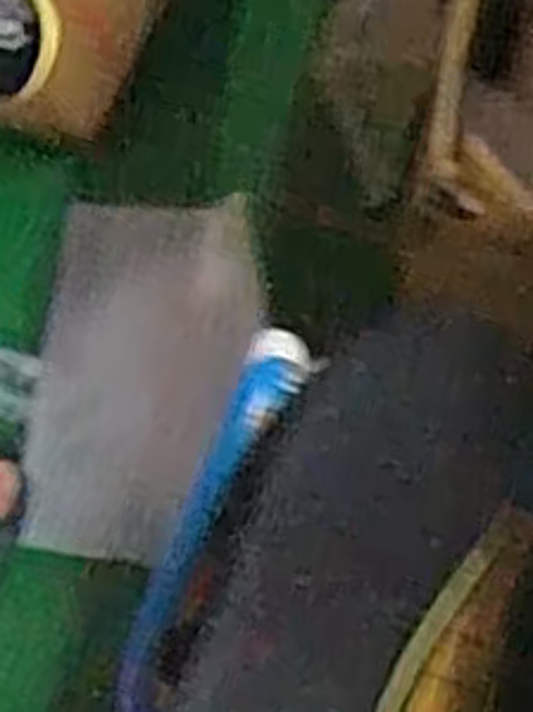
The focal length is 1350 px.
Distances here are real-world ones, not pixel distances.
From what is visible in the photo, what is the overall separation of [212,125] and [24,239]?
0.20m

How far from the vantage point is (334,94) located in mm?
1075

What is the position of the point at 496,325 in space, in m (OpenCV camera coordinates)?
(0.125, -0.017, 0.728)

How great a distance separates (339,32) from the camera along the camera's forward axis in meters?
1.06

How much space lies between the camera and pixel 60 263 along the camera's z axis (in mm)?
1231

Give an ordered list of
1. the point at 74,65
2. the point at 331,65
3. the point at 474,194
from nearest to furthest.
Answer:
the point at 474,194
the point at 331,65
the point at 74,65

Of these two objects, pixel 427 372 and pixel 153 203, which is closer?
pixel 427 372

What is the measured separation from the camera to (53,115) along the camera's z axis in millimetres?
1220

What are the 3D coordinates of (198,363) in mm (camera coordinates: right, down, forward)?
(-60, 6, 1215)

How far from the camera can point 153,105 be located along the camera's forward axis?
121.0 cm

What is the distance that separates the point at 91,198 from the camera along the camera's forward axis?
1.23 metres

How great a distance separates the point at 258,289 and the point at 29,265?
207mm

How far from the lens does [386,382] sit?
0.74m

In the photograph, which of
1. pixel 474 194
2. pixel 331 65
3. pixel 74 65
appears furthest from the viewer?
pixel 74 65

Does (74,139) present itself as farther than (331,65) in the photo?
Yes

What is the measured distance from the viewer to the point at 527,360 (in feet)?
2.37

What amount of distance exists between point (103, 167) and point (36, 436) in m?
0.25

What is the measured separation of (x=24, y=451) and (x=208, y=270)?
8.86 inches

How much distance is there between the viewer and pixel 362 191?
1.08 metres

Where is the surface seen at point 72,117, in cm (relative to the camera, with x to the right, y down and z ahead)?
(-17.4, -21.4, 122.2)

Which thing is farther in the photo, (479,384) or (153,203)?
(153,203)

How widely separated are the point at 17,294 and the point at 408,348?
0.57 m

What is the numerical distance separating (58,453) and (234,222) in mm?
255
